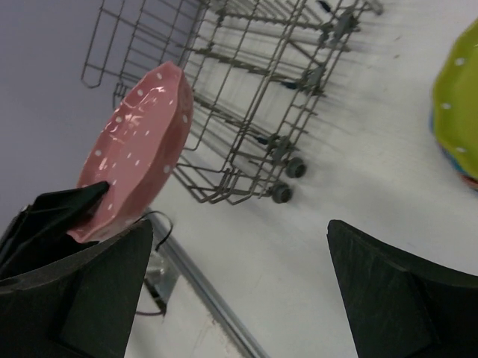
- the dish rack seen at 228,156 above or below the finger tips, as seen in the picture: above
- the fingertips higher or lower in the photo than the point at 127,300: higher
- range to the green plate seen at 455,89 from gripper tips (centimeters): 32.2
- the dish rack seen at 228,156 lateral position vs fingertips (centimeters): left 2.3
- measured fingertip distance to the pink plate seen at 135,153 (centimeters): 17.7
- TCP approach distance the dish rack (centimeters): 33.2
